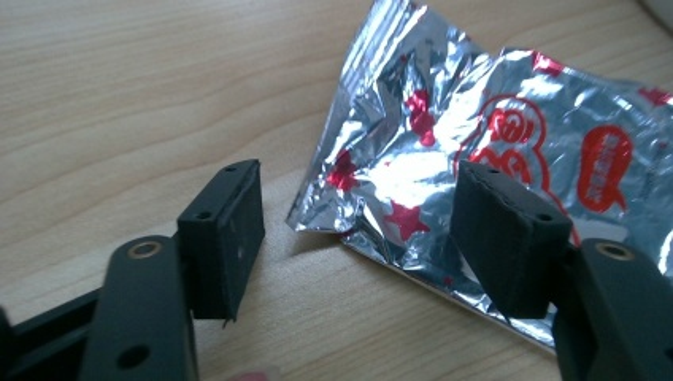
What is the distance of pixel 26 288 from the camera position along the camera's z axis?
0.313ft

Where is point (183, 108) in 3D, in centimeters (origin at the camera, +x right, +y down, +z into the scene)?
(-5.5, -3.0, 12.4)

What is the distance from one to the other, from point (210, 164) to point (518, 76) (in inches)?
4.72

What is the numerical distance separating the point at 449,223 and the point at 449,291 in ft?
0.070

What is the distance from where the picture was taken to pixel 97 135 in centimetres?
11.6

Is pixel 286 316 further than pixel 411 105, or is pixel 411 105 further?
pixel 411 105

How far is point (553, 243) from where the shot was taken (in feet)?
0.228

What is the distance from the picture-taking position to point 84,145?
114 millimetres

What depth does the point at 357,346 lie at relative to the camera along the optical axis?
9.9cm

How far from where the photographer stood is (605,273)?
2.41 inches

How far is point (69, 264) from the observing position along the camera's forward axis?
0.325ft

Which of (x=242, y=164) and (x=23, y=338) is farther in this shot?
(x=242, y=164)

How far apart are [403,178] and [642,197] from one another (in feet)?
0.280

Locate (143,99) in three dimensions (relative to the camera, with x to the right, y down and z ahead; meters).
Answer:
(-0.070, -0.033, 0.124)

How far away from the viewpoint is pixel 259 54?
0.454ft

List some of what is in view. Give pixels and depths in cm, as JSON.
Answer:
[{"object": "wrapper", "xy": [491, 135], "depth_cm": 12.7}]

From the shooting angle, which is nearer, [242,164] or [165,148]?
[242,164]
